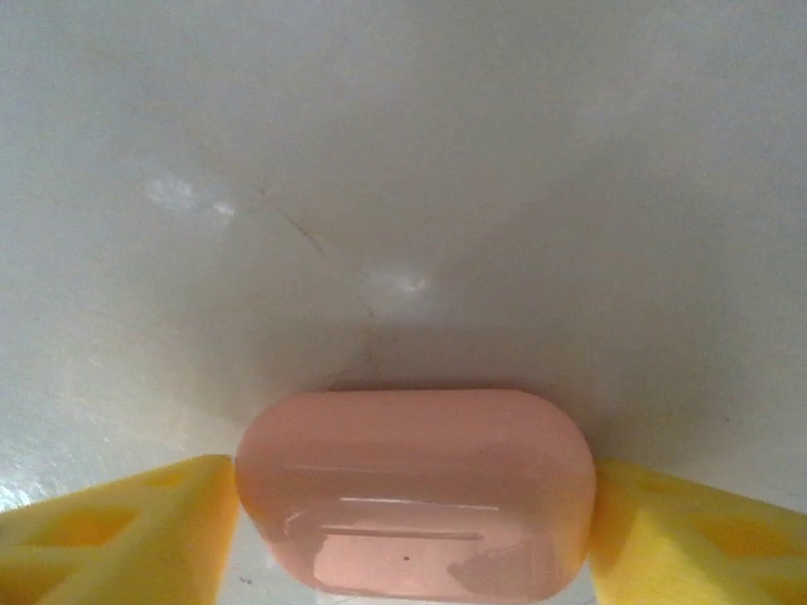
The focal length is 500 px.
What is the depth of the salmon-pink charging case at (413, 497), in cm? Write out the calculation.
Real span ≈ 5.7 cm
Edges: (241, 497), (593, 497)
Span in pixels = 593 − 241 = 352 px
Depth = focal length × real span / span in pixels = 500 × 5.7 / 352 = 8.1 cm
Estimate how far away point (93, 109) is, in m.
0.069
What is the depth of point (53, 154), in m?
0.073
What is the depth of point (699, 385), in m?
0.080
